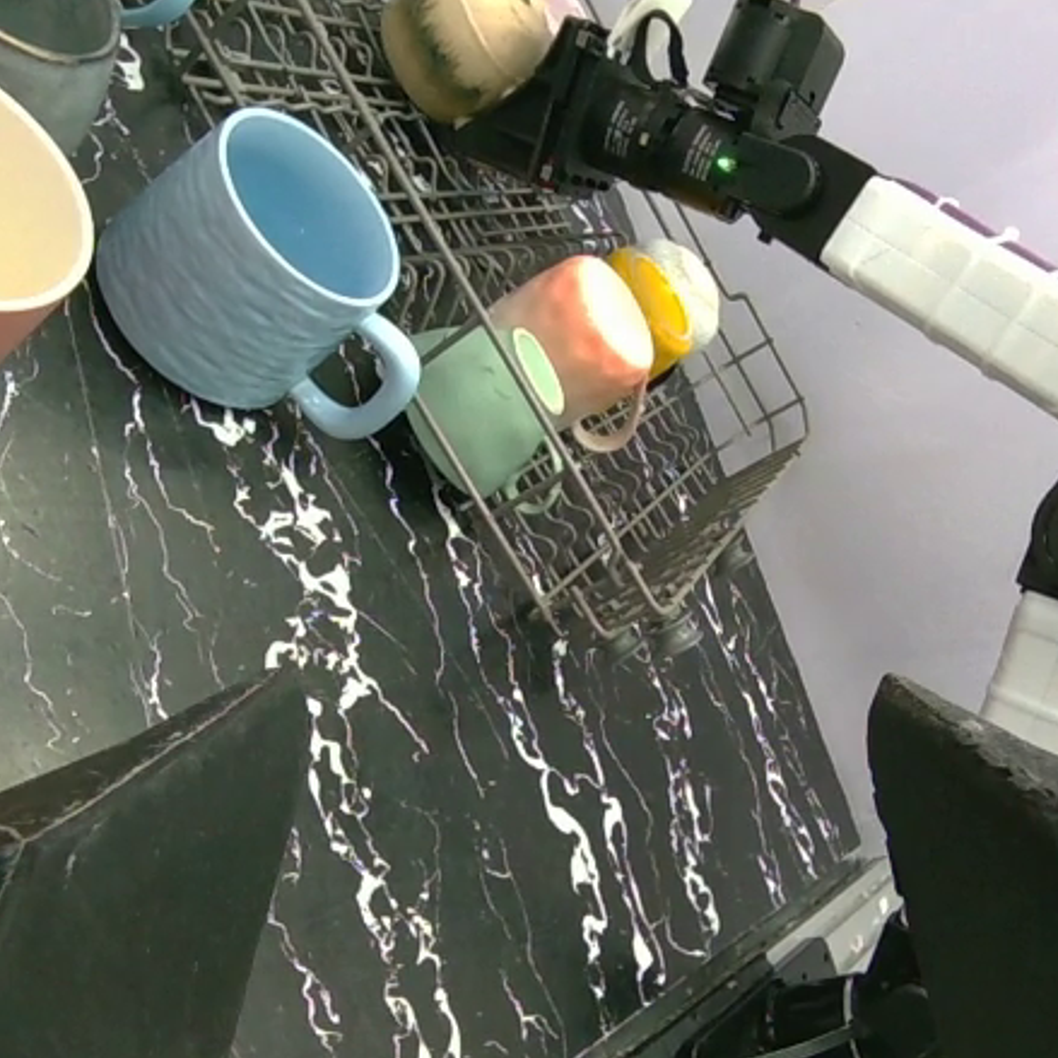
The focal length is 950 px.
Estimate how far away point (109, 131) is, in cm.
42.8
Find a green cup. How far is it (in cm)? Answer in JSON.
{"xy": [471, 391], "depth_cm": 46.3}
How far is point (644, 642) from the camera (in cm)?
62.9
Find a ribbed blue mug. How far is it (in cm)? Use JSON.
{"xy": [251, 259], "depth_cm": 35.3}
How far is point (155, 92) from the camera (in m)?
0.46
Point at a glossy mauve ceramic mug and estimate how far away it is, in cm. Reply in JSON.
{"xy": [46, 42], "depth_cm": 30.7}
